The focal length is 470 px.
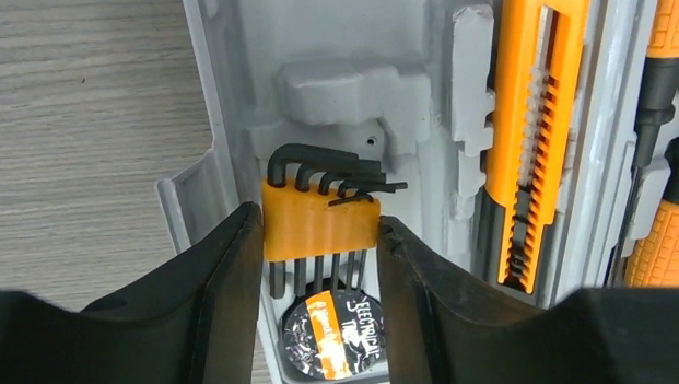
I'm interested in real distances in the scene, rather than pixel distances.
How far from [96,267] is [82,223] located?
0.021 m

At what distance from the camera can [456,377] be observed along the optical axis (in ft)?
0.222

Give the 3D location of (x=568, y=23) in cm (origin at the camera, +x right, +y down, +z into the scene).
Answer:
(6.5, -4.8, 13.3)

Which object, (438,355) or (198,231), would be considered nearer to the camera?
(438,355)

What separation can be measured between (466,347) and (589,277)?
15.3cm

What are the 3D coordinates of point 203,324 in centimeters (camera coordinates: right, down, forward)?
(-2.4, 2.3, 8.3)

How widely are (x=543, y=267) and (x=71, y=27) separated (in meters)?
0.187

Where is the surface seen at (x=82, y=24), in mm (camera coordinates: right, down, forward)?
(-78, -51, 138)

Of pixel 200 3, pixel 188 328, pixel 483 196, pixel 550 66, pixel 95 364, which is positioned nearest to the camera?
pixel 95 364

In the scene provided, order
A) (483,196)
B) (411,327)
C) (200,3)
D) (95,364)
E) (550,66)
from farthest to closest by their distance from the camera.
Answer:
(483,196)
(550,66)
(200,3)
(411,327)
(95,364)

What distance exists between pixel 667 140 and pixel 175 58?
0.176 metres

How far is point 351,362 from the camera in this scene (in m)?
0.195

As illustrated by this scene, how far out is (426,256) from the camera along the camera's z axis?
4.17 inches

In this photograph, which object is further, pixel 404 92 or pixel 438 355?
pixel 404 92

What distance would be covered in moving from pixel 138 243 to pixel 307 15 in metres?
0.107

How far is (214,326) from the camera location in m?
0.089

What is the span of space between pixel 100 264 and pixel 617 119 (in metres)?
0.193

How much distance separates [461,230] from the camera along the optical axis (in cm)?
18.2

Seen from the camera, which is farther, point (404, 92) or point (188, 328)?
point (404, 92)

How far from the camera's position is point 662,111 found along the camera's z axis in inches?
6.16

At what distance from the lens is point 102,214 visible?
6.78 inches

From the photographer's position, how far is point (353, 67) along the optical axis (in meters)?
0.143

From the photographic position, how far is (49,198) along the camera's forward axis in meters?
0.166
